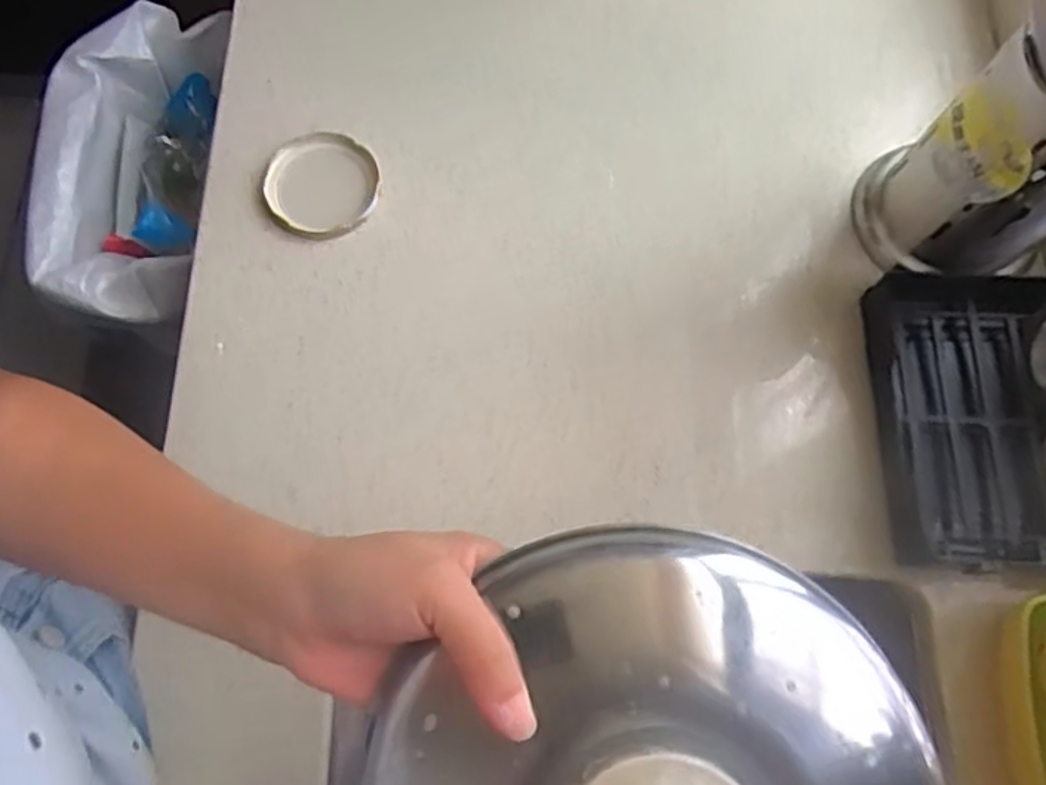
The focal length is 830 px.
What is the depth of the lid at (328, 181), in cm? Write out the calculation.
Edge pixels: (259, 186), (381, 186)
Physical size ≈ 8.8 cm
Size in pixels = 381 - 259 = 122 px
Depth = focal length × physical size / size in pixels = 830 × 8.8 / 122 = 59.9 cm
